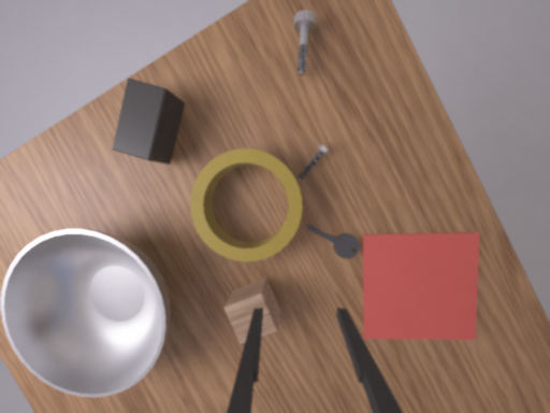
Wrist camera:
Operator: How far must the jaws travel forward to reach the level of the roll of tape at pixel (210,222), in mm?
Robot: The roll of tape at pixel (210,222) is 117mm ahead.
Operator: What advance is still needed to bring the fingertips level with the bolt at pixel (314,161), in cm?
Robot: Around 13.2cm to go.
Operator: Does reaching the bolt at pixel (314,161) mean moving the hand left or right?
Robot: Right, no doubt.
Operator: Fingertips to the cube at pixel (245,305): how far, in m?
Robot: Close to 0.111m.
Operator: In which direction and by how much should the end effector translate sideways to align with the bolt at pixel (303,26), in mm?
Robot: About 12mm right.
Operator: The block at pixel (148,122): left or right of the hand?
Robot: From what I can see, left.
